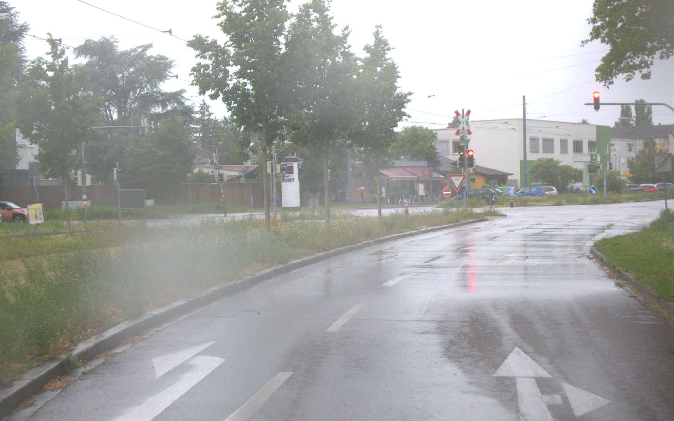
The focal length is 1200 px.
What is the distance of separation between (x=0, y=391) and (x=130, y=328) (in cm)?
422

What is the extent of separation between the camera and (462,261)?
5313 cm

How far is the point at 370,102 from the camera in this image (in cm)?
3277

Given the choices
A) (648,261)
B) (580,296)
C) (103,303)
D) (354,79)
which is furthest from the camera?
(354,79)

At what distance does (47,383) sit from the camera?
9.20m

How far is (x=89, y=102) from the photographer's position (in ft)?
126

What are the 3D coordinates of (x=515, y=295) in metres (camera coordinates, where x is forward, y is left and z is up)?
(17.63, -2.64, -1.30)

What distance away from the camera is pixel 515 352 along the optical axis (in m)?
11.7

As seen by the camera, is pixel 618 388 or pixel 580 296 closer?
pixel 618 388

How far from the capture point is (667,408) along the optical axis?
351 inches

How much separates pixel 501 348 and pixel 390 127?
28621 mm

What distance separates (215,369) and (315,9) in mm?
17591

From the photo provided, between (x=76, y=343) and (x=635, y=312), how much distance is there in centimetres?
774

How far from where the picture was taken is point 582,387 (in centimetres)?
971

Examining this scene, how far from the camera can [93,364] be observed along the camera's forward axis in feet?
33.9

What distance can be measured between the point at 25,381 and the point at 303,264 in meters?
14.5

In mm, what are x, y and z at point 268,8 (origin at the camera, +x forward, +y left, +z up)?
(26309, 1463, 4298)

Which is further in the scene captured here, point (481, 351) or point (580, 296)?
point (580, 296)

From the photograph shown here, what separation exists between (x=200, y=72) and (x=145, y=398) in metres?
17.9

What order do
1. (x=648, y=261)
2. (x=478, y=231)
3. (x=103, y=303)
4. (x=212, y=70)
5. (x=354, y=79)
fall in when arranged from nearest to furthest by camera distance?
(x=103, y=303) → (x=648, y=261) → (x=212, y=70) → (x=354, y=79) → (x=478, y=231)

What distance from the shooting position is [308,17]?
88.5 feet

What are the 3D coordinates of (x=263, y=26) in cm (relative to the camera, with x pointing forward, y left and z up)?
(2608, 155, 388)

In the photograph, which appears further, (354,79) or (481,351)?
(354,79)
